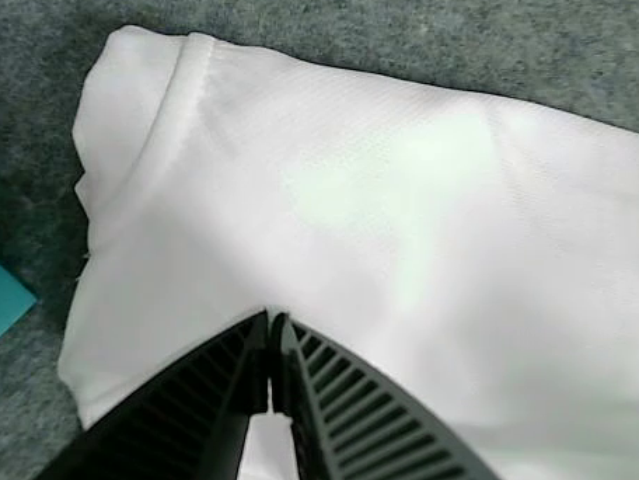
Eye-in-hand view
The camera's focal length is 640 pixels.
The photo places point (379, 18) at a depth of 200 mm.
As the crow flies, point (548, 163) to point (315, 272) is 75 mm.
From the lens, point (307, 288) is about 168 mm away.
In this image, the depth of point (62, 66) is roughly 186 mm.
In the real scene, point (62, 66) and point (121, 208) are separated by 53 mm, point to point.
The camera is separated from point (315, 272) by 169 mm.
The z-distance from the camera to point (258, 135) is 167 mm.
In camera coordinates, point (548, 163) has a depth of 185 mm.
